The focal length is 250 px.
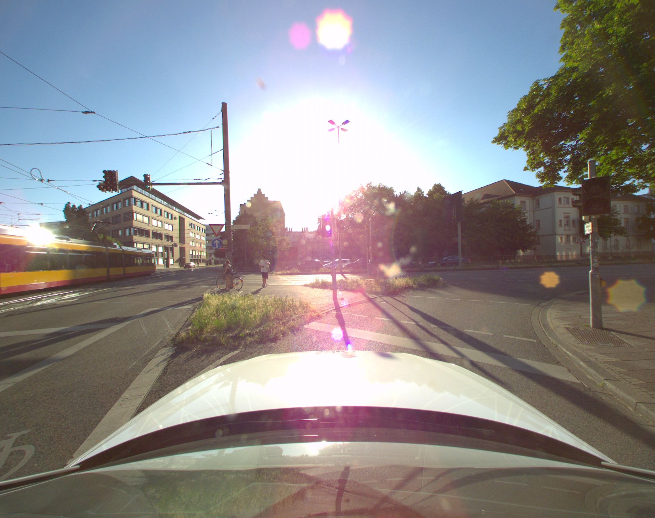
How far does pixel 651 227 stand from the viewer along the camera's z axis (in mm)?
51316

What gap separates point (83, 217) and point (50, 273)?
57.7 meters

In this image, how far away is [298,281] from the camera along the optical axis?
55.0 feet

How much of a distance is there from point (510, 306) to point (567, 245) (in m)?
52.6

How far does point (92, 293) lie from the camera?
42.5 ft

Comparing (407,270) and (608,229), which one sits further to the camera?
(608,229)

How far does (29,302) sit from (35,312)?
4.14m

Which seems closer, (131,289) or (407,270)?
(131,289)

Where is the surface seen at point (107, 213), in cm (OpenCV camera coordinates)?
(-5940, -1139, 6467)

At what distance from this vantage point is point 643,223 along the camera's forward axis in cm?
5218

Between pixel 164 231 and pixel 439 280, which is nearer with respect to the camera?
pixel 439 280

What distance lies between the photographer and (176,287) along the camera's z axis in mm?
15060

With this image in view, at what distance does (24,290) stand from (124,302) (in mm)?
7769

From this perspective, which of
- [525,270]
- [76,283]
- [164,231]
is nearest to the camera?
[76,283]

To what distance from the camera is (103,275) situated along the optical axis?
2003 cm

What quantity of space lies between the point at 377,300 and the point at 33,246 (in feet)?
59.0

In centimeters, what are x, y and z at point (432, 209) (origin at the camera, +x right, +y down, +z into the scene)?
(1665, -794, 4062)

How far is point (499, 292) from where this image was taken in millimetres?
10802

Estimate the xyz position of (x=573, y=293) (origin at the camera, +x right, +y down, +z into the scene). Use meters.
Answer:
(9.12, 1.35, 9.26)

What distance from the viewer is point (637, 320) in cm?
539

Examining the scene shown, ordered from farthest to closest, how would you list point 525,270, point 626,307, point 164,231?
1. point 164,231
2. point 525,270
3. point 626,307

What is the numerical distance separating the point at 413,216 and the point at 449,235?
22.0 feet

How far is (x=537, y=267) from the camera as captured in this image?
23.6m
